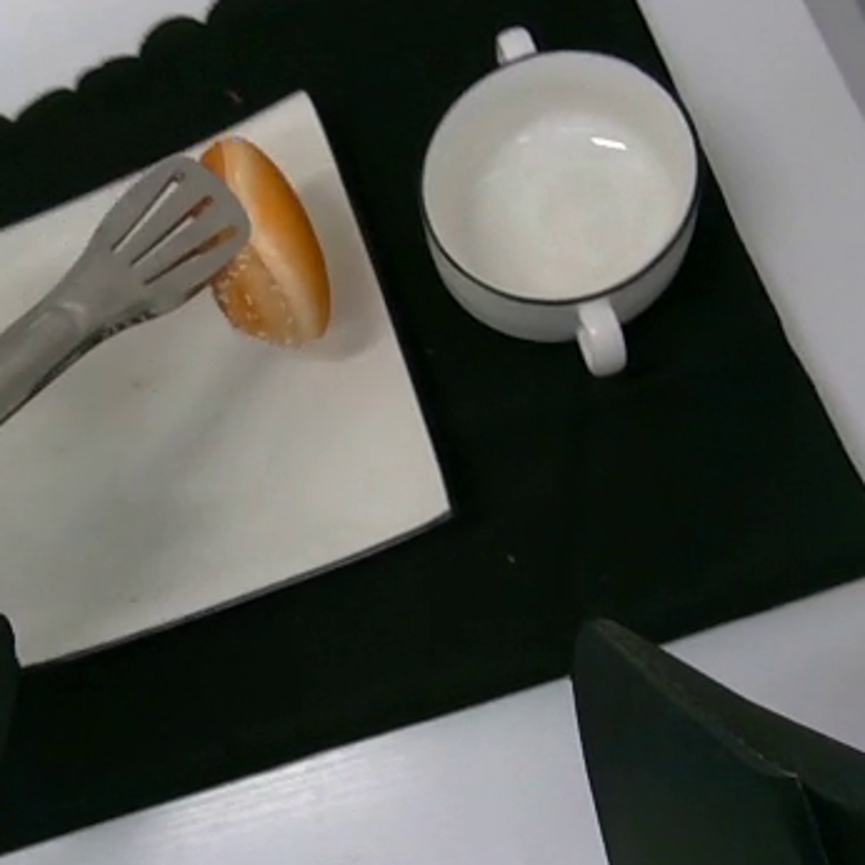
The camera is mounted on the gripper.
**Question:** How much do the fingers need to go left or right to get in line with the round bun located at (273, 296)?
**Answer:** 1.7 centimeters left

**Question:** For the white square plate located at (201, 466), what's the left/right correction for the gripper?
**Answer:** 5.2 centimeters left

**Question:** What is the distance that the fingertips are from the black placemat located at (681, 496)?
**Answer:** 27.8 centimeters

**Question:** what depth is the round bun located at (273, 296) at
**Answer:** 38.5 centimeters

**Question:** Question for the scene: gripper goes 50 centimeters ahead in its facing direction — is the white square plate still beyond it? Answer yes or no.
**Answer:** no

